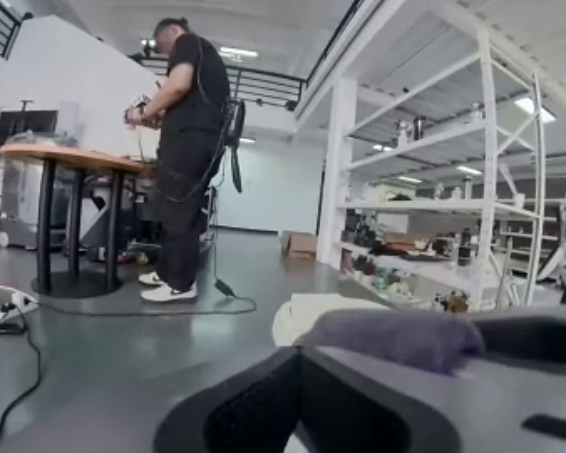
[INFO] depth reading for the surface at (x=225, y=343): 0.99 meters
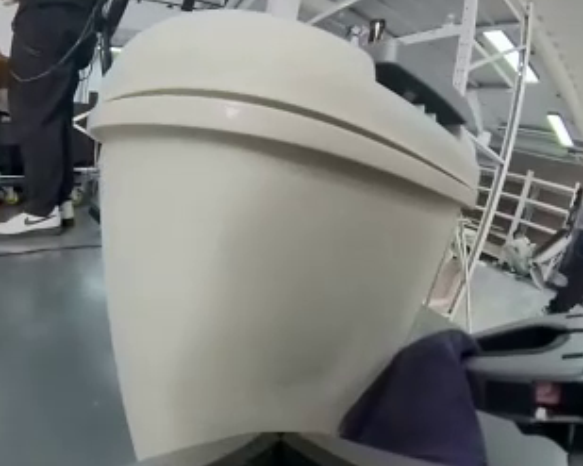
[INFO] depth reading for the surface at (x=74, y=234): 1.05 meters
